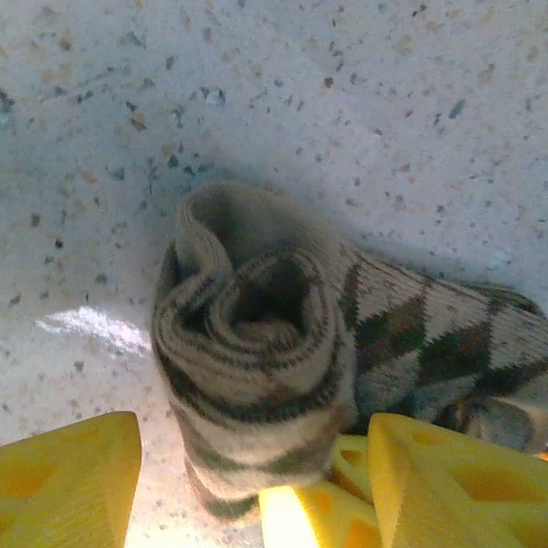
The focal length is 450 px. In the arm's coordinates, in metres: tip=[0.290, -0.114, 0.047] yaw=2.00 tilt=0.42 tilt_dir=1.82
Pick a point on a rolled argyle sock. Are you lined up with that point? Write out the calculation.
Rolled argyle sock: pixel (258, 331)
Going straight down, the gripper lands at: (252, 436)
Error right in the image ≈ 0.006 m
Error up in the image ≈ 0.018 m
Image right, in the arm's axes = (cos(yaw), sin(yaw)) = (cos(2.00), sin(2.00)) = (-0.416, 0.909)
Image up, in the arm's axes = (-sin(yaw), cos(yaw)) = (-0.909, -0.416)
Move = error right × image right + error up × image up = 0.006 × (-0.416, 0.909) + 0.018 × (-0.909, -0.416) = (-0.019, -0.002) m
New position = tip + move = (0.290, -0.114) + (-0.019, -0.002) = (0.271, -0.116) m
Length of the move = √((-0.019)² + (-0.002)²) = 0.019 m
Lined up (within 0.02 m)? 0.019 < 0.02, so yes
